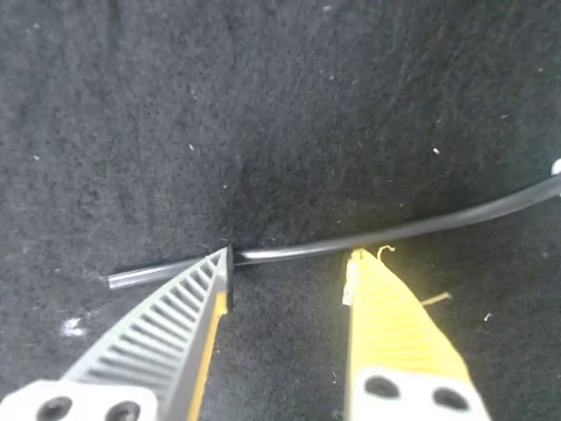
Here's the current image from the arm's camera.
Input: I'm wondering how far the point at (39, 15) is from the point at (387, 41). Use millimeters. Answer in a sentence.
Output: The estimated distance from the point at (39, 15) to the point at (387, 41) is 83 mm.
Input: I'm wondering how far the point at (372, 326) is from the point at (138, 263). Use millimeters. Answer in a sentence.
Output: The estimated distance from the point at (372, 326) to the point at (138, 263) is 68 mm.
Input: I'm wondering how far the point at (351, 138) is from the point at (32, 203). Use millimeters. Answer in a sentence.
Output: The estimated distance from the point at (351, 138) to the point at (32, 203) is 89 mm.
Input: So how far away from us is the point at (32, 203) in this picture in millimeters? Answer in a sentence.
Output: In camera coordinates, the point at (32, 203) has a depth of 110 mm.
